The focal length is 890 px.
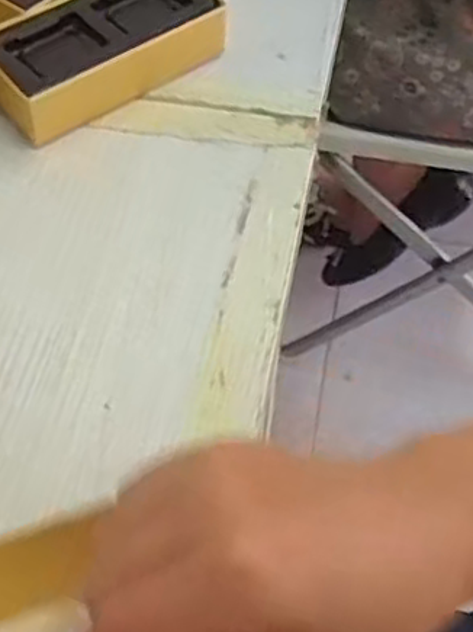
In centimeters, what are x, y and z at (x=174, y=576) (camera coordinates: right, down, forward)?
(-1.6, 6.4, 22.7)

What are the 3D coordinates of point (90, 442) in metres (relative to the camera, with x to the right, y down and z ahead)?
(-0.055, 0.047, 0.335)

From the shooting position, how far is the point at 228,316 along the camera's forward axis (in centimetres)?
36.5

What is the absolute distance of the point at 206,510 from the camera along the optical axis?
0.233 meters

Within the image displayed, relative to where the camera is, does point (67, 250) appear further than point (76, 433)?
Yes

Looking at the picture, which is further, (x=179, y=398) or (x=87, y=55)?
(x=87, y=55)

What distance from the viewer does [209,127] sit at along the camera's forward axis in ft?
1.399

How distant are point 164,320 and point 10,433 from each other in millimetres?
75

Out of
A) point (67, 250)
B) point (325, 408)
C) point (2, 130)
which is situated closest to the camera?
point (67, 250)

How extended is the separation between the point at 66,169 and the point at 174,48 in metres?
0.091

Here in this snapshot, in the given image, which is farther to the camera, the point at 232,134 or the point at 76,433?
the point at 232,134

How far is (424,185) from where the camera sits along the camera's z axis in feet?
3.594

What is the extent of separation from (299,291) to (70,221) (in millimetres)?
908

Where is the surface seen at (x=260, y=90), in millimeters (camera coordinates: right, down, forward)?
(12, -113, 439)

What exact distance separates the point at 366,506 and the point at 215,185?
0.200 m

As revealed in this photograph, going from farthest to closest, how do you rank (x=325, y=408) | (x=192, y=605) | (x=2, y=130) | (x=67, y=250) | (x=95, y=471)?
(x=325, y=408), (x=2, y=130), (x=67, y=250), (x=95, y=471), (x=192, y=605)

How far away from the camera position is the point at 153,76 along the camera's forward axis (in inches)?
17.39

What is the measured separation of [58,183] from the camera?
15.84 inches

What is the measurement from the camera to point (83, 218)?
0.390m

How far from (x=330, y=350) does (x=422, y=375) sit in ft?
0.415

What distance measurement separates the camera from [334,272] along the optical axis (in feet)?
3.895

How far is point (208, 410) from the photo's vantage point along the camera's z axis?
34.3 centimetres

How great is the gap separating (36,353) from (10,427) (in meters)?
0.032
